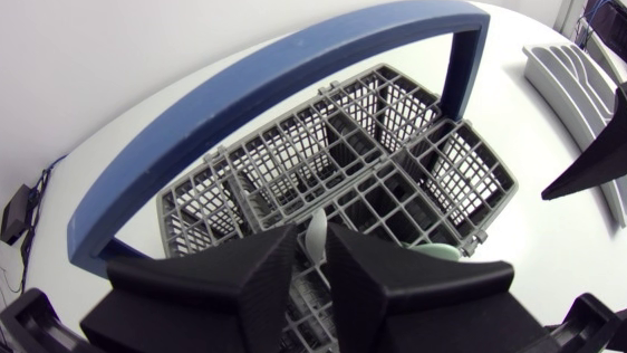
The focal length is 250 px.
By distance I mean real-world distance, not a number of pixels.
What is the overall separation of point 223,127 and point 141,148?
0.024 metres

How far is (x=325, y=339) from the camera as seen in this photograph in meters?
0.109

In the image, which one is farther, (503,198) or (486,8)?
(486,8)

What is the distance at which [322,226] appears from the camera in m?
0.113

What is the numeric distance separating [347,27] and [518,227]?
29.6 cm

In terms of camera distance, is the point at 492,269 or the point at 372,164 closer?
the point at 492,269

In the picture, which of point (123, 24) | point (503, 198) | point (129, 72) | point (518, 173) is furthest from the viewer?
point (129, 72)

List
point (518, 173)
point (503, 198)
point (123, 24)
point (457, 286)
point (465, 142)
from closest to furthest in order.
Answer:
point (457, 286)
point (503, 198)
point (465, 142)
point (518, 173)
point (123, 24)

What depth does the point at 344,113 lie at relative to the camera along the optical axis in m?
0.170

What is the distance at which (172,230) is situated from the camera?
0.499 ft

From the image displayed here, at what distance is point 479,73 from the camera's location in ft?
1.098

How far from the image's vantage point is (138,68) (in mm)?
380

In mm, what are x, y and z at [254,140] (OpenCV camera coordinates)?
(-41, -25, 174)

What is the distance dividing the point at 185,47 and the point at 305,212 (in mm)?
440

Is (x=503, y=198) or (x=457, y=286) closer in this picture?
(x=457, y=286)

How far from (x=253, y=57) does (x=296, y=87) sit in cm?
1.4

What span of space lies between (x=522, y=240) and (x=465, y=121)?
0.184m

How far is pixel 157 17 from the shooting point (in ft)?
1.046

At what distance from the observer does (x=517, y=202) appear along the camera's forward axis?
0.232 m

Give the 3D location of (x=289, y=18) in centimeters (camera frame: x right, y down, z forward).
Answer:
(-4.8, -31.6, 43.5)

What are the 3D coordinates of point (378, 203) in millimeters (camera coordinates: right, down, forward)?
(39, 17, 149)

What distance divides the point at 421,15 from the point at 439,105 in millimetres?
111

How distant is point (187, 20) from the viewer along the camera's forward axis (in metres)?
0.354
